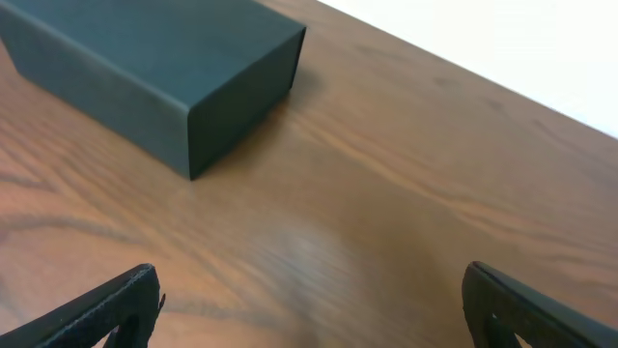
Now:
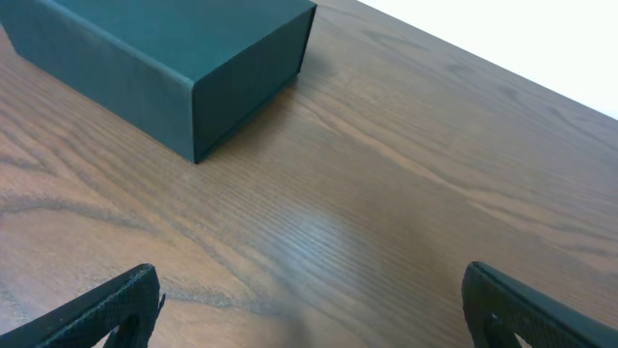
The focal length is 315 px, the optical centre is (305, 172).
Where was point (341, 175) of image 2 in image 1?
[330, 189]
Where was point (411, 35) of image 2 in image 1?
[400, 48]
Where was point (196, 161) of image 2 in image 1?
[192, 178]
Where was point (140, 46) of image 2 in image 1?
[138, 73]
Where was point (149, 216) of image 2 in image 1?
[146, 231]
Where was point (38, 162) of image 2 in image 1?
[40, 181]
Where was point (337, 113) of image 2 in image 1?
[327, 128]
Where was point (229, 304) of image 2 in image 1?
[222, 315]
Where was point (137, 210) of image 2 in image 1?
[135, 226]
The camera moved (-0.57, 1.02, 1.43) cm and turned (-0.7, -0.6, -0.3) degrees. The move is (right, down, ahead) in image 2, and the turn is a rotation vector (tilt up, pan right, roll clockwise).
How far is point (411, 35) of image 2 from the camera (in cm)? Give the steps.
Match in image 1: (400, 48)
Lens distortion: small
With the camera's turn undone = (400, 48) rotated by (0.7, 0.6, 0.3) degrees = (405, 44)
Parallax in y = 44 − 35 = 9 px, too small to triangulate
Depth by eye ≈ 52.2 cm
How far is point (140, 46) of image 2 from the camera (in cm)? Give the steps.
Match in image 1: (138, 73)
Lens distortion: small
With the camera's turn undone = (138, 73) rotated by (0.7, 0.6, 0.3) degrees = (142, 68)
Parallax in y = 68 − 46 = 22 px
Pixels from centre = 68 − 172 = -104 px
Depth = (focal length × move down − pixels from centre × move ahead) ÷ parallax = (315 × 1.02 − (-104) × 1.43) ÷ 22 = (321.3 − (-148.72)) ÷ 22 = 470.02 ÷ 22 = 21.4 cm
